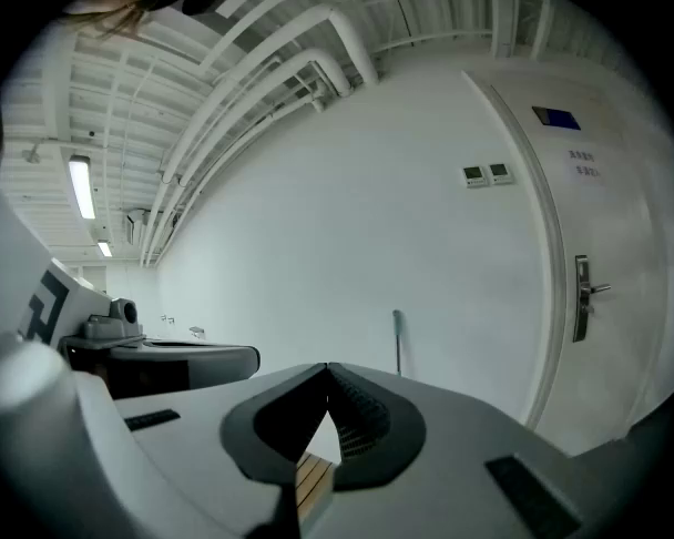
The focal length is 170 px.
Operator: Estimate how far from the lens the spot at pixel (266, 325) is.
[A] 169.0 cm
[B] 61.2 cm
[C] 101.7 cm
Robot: [C]
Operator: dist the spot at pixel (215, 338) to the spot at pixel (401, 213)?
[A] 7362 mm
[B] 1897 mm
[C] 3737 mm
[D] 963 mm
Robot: [B]
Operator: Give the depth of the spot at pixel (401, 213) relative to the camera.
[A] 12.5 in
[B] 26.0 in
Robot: [B]
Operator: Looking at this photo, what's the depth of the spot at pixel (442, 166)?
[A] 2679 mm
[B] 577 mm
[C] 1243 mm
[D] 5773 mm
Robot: [B]
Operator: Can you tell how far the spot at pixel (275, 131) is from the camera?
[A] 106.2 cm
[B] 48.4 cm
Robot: [A]
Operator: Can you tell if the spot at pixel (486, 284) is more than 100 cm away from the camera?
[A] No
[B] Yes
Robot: [A]
